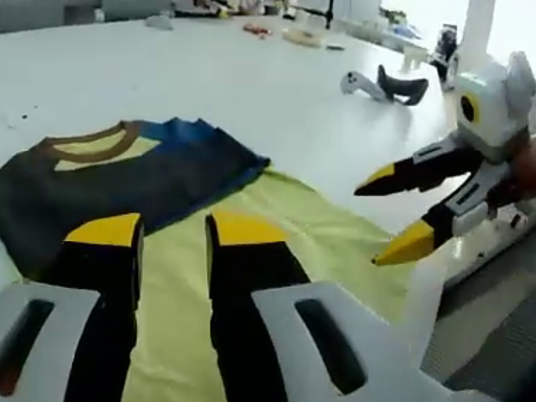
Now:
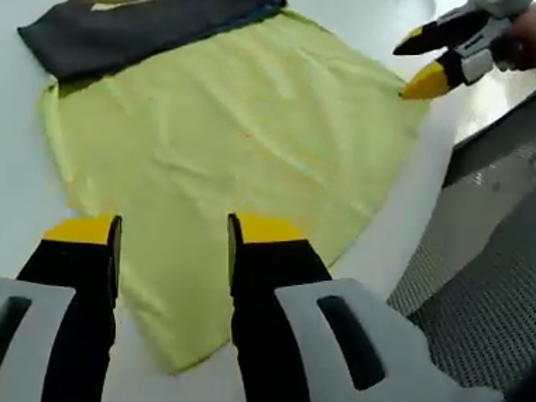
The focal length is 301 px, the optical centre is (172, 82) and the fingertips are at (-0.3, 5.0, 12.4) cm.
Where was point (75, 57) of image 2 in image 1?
[38, 238]
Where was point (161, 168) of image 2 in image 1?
[145, 380]
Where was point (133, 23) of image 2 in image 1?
[103, 195]
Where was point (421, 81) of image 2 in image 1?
[406, 246]
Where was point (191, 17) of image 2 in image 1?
[166, 189]
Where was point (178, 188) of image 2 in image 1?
[165, 400]
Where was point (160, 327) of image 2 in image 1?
out of view
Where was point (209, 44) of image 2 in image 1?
[187, 225]
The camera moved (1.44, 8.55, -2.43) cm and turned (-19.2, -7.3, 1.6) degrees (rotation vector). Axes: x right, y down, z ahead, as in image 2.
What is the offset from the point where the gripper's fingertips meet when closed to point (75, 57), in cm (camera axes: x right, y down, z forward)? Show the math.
Same point in image 1: (38, 238)
Lens distortion: too large to triangulate
Depth by eye ≈ 29.0 cm
Right of the camera ≈ -9.7 cm
Down from the camera ≈ -2.6 cm
Offset = (right, down, depth) - fingertips = (-9.7, -2.6, 29.0) - (-0.3, 5.0, 12.4) = (-9.4, -7.6, 16.6) cm
Would the fingertips close on that exact spot? no
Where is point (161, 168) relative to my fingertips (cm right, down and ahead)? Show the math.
Same point in image 1: (145, 380)
Lens distortion: too large to triangulate
Depth by eye ≈ 20.8 cm
Right of the camera ≈ -0.8 cm
Down from the camera ≈ 6.1 cm
Offset = (right, down, depth) - fingertips = (-0.8, 6.1, 20.8) - (-0.3, 5.0, 12.4) = (-0.5, 1.1, 8.4) cm
Would the fingertips close on that exact spot? no
